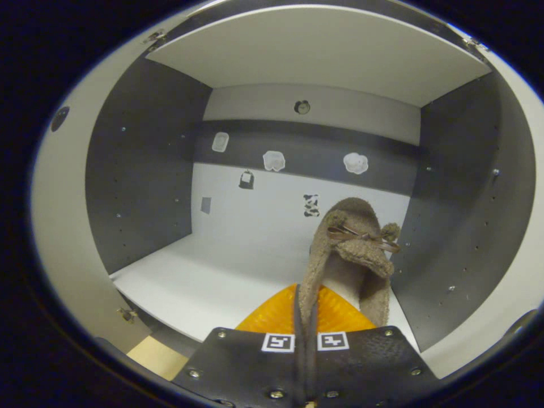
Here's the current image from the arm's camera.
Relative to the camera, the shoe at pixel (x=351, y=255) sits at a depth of 114mm.
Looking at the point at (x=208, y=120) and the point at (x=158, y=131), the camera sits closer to the point at (x=158, y=131).
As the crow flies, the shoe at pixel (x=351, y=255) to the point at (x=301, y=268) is 249mm.
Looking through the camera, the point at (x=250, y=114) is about 336mm away.
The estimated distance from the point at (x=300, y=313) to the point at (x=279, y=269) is 250mm.
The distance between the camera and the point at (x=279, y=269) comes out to 329mm.
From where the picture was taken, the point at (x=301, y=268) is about 340mm away.
